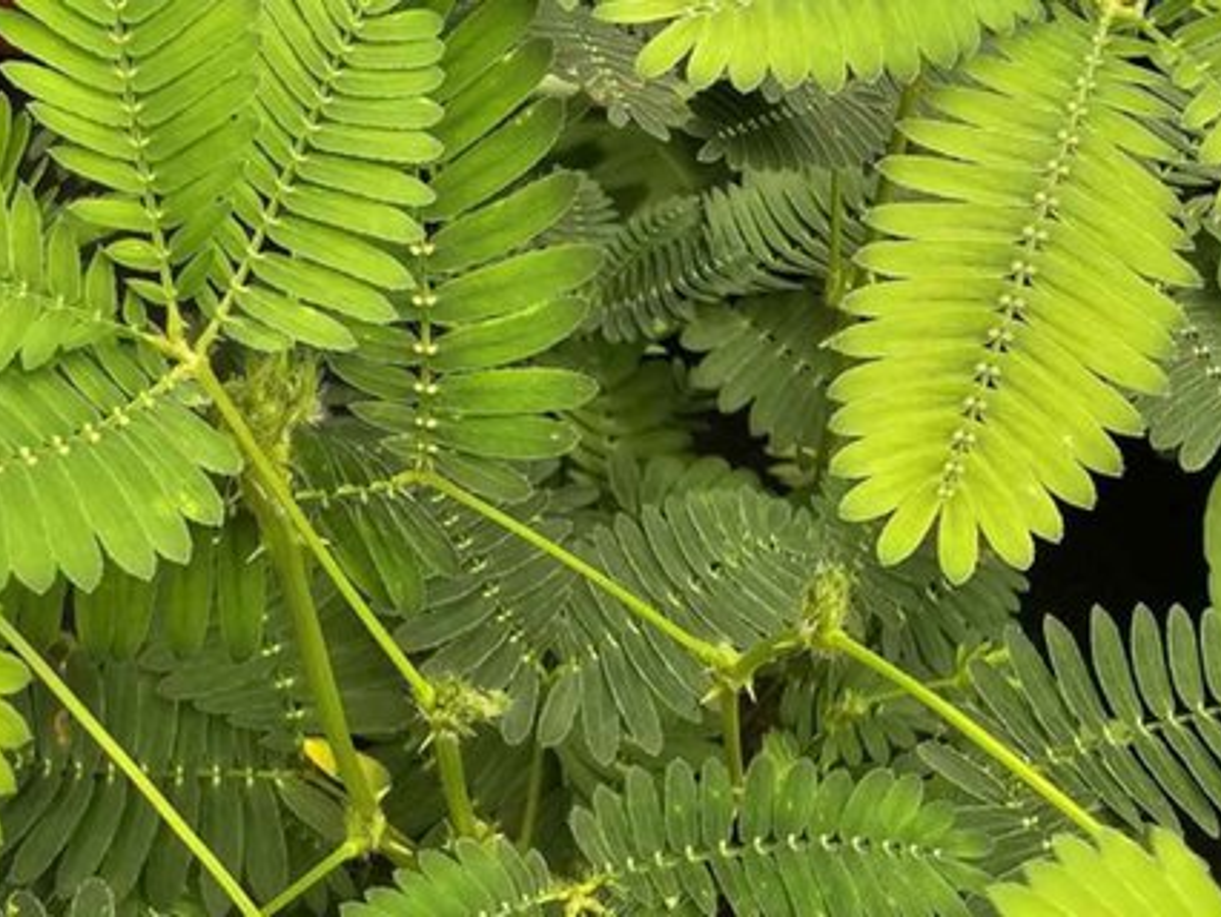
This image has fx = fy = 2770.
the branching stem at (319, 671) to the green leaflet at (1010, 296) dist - 0.082 m.
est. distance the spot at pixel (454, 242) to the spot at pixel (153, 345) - 0.036 m.
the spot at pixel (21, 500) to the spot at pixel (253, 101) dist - 0.047 m.
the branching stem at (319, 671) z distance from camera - 0.295 m.
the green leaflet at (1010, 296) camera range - 0.282 m.
